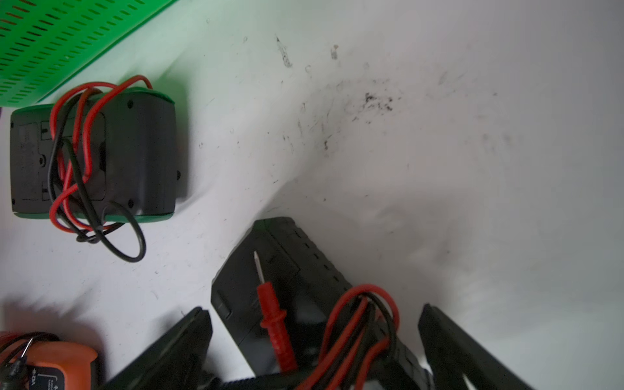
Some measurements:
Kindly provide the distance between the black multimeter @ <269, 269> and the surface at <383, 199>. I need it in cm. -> 7.0
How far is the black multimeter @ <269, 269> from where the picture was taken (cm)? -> 10.3
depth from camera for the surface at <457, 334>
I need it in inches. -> 3.0
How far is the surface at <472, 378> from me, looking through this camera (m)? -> 0.067
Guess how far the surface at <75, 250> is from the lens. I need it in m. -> 0.204
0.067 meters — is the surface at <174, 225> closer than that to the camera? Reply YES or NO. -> NO
